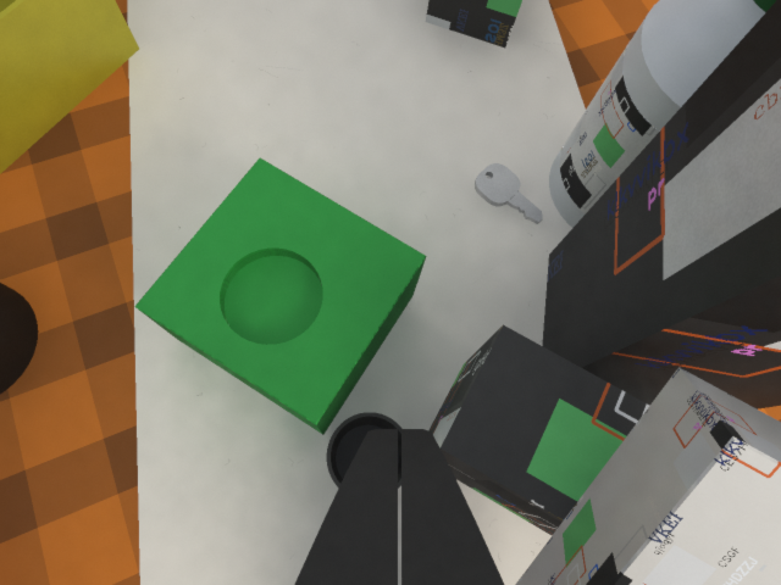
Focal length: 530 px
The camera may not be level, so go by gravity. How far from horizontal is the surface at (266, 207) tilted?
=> 0°
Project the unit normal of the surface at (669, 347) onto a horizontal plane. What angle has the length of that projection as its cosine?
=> 0°
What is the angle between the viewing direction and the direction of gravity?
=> 19°
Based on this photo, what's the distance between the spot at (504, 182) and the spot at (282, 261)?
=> 0.123m
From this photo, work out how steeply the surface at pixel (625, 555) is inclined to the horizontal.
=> 89°
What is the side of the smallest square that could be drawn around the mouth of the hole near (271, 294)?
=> 0.037m
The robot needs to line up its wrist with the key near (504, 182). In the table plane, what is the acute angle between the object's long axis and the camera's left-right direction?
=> 45°
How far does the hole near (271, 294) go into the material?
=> 0.007m
